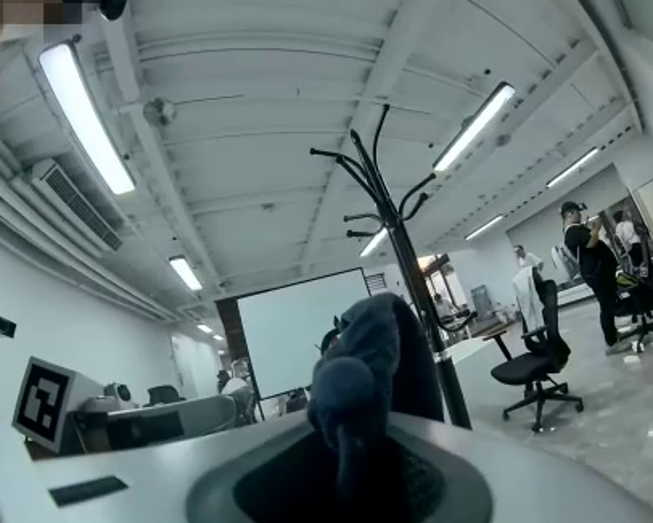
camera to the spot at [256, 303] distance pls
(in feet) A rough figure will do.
The spot at [256, 303] sits 7ft from the camera.
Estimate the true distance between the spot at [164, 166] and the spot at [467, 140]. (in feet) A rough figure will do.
Taking depth into account, the spot at [164, 166] and the spot at [467, 140] are 9ft apart.
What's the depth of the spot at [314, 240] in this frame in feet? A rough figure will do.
From the lens, the spot at [314, 240] is about 13ft away.
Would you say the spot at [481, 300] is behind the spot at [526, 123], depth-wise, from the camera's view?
Yes.
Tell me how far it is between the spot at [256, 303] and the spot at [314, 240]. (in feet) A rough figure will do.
Taking depth into account, the spot at [256, 303] and the spot at [314, 240] are 7ft apart.
